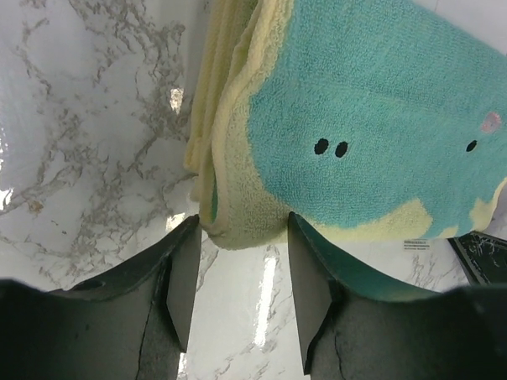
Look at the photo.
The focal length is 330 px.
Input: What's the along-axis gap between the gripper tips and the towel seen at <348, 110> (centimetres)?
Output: ~4.6 cm
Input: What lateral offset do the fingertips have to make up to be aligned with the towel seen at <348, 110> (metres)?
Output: 0.050 m right
